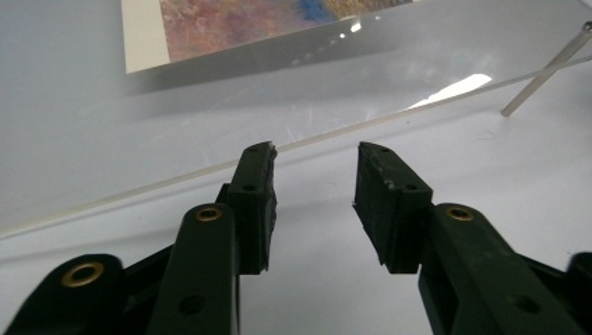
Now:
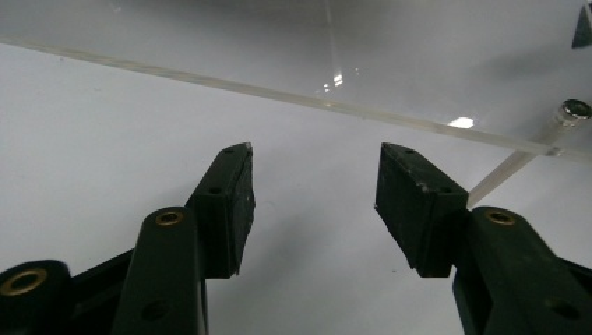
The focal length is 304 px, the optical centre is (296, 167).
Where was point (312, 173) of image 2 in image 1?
hidden
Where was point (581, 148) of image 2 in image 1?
out of view
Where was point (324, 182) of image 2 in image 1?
hidden
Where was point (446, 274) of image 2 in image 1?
on the gripper
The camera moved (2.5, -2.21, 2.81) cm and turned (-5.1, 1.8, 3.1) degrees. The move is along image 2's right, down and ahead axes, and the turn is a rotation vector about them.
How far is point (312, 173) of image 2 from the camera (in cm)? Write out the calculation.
Same point in image 1: hidden, so can't triangulate
Depth: about 14.8 cm
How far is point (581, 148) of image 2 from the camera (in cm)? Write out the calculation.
Same point in image 1: out of view, so can't triangulate
Depth: about 18.4 cm
